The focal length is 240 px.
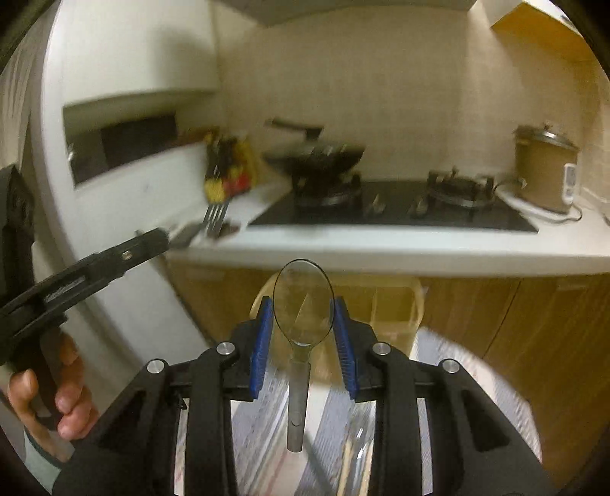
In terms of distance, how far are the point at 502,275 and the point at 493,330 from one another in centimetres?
19.1

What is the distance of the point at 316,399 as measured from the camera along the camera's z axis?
27.8 cm

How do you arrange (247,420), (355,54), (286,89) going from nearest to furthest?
(247,420) < (355,54) < (286,89)

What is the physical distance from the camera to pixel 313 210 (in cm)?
60.9

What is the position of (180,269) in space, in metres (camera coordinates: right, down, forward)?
(-0.373, 0.063, 0.639)

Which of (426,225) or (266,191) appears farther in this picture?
(266,191)

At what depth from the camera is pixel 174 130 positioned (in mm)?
1023

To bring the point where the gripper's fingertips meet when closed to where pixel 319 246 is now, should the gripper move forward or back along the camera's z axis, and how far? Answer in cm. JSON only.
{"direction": "forward", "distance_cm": 30.3}

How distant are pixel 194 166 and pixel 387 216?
73.4 cm

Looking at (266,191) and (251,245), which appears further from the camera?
(266,191)

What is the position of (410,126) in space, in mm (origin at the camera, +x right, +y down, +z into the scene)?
(409, -464, 742)

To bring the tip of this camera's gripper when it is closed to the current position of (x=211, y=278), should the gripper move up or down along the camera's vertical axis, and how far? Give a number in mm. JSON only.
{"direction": "down", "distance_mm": 47}

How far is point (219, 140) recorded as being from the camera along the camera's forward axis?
83.0 centimetres

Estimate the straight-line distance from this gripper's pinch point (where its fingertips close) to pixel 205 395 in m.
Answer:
0.079

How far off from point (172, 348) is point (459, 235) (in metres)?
0.940

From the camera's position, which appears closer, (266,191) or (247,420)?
(247,420)

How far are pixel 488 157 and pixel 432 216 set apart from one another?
57.9 cm

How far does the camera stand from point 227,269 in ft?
1.829

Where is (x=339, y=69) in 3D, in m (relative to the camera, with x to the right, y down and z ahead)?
(0.139, -0.693, 0.712)

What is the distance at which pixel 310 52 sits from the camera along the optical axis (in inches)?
27.53

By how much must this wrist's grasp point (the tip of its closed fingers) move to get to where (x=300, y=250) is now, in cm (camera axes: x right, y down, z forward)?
(-0.6, -3.1, 31.4)

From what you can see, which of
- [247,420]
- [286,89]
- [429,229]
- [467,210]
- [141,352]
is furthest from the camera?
[286,89]

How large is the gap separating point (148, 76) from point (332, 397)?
1013 mm

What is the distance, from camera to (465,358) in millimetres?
264

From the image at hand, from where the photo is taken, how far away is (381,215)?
50.5cm

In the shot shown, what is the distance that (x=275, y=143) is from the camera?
3.132ft

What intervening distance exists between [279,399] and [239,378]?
11.04 inches
